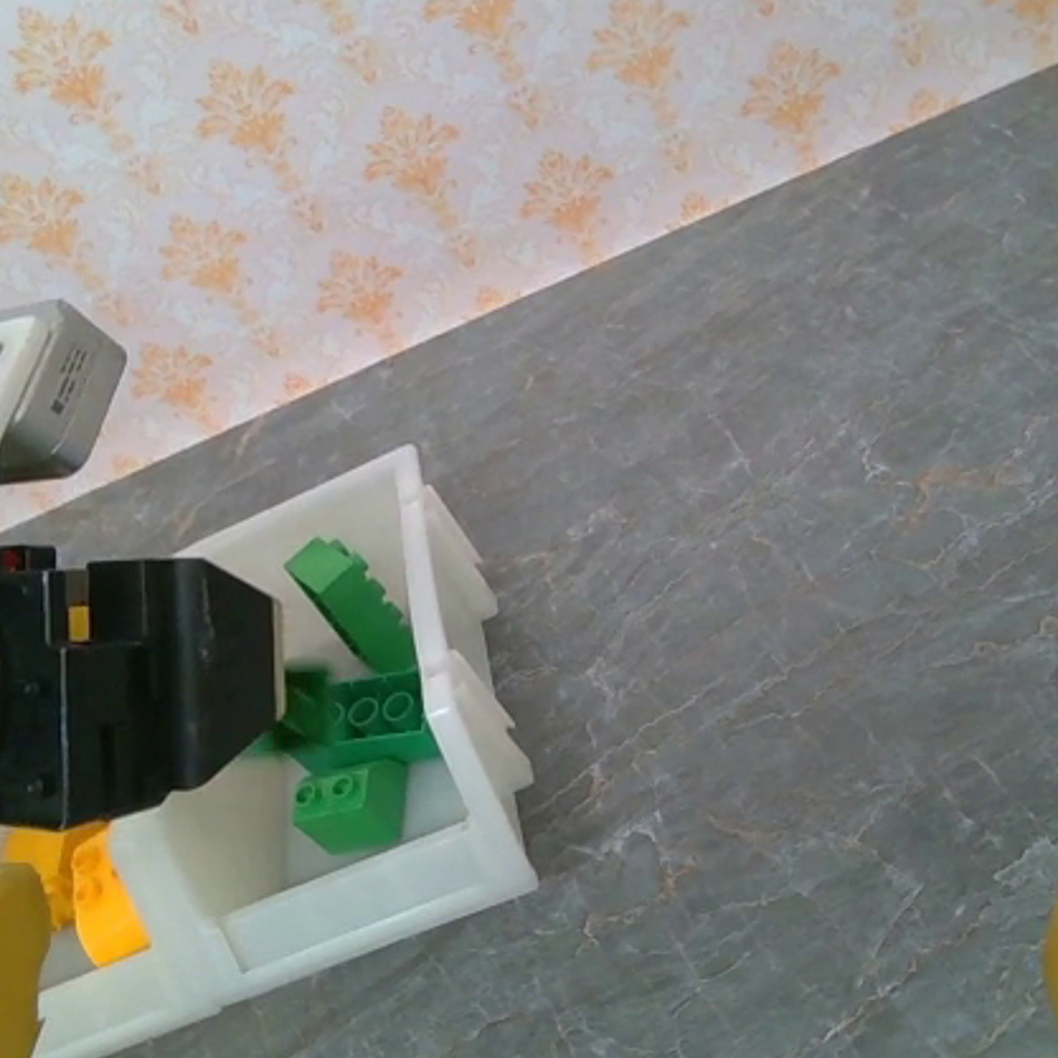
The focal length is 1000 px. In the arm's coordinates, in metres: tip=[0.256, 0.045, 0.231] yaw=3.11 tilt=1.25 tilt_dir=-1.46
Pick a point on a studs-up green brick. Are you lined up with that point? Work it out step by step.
Studs-up green brick: pixel (348, 810)
Where the gripper would land if lowered vertically: below the picture
Gap right in the picture: about -0.166 m
Gap up in the picture: about 0.143 m
Picture right, in the arm's axes = (cos(yaw), sin(yaw)) = (cos(3.11), sin(3.11)) = (-1.000, 0.032)
Picture up, in the arm's axes = (-sin(yaw), cos(yaw)) = (-0.032, -1.000)
Move = gap right * picture right + gap up * picture up = -0.166 * (-1.000, 0.032) + 0.143 * (-0.032, -1.000) = (0.161, -0.148) m
New position = tip + move = (0.256, 0.045) + (0.161, -0.148) = (0.417, -0.103) m
Distance to move = sqrt(0.161^2 + (-0.148)^2) = 0.219 m
Lined up (within 0.02 m)? 0.219 >= 0.02, so no
